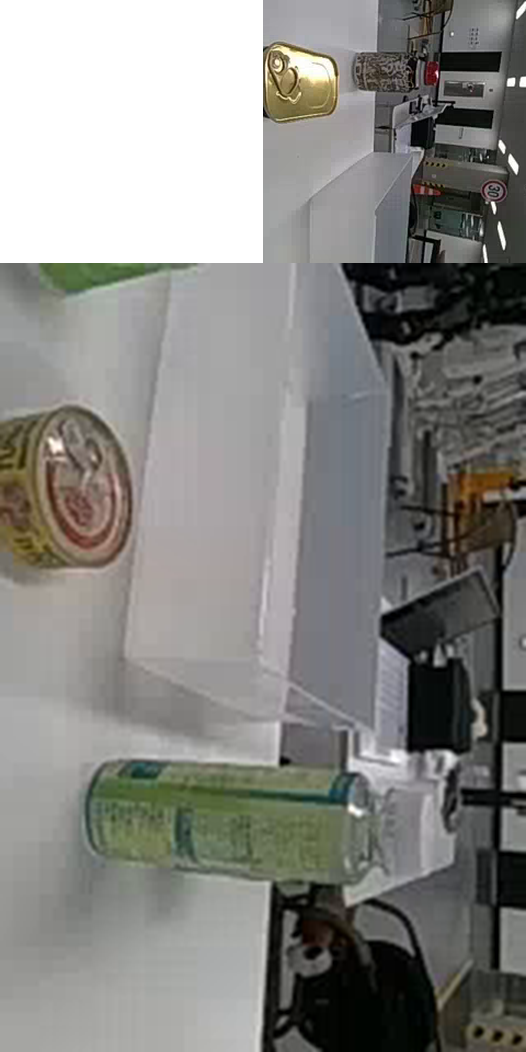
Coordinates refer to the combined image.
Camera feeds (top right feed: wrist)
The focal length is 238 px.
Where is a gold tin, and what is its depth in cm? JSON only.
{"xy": [300, 82], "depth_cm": 19.1}
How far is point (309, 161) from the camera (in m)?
0.30
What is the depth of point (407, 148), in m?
1.42
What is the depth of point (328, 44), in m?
0.31
